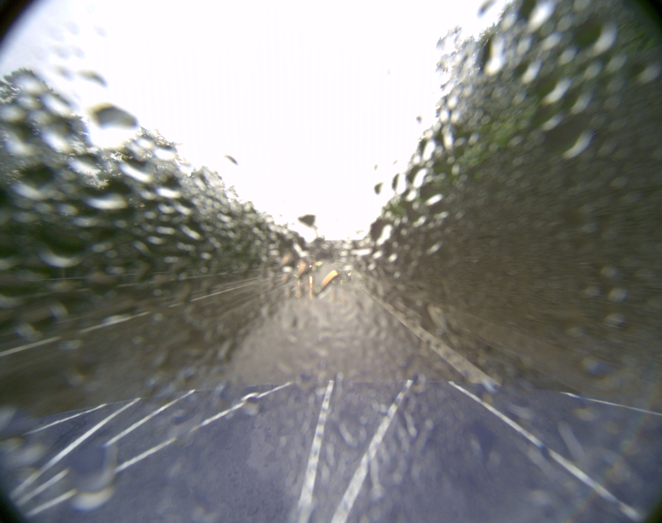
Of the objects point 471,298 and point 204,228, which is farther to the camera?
point 204,228

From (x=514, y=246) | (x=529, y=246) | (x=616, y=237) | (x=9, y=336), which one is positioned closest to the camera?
(x=616, y=237)

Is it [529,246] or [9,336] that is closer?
[529,246]

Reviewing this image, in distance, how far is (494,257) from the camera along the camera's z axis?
519 centimetres

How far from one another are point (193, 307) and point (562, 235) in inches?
431

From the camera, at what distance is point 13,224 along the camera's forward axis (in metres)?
12.9

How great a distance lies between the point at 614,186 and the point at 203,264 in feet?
116

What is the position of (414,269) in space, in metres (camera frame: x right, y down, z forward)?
(3.56, 0.24, 10.09)

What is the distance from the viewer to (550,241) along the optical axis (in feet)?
12.9

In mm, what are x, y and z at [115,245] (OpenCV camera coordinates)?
(-22313, -1901, 23927)

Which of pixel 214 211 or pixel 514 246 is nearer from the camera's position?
pixel 514 246

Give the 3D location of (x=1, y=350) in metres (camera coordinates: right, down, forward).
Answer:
(-6.98, 1.82, 4.90)

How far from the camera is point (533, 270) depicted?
411 cm

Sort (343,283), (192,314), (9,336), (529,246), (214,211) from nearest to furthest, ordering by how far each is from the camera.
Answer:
(529,246), (9,336), (192,314), (343,283), (214,211)

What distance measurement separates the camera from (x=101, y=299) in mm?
7877

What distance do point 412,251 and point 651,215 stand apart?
8.38 metres

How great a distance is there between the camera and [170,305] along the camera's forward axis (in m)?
9.75

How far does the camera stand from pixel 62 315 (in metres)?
6.69

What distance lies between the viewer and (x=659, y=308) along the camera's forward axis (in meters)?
2.47

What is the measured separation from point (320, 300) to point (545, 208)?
7.52 m

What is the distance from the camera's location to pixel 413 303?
8038mm

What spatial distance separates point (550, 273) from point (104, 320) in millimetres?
11243

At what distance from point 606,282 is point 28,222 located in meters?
27.4
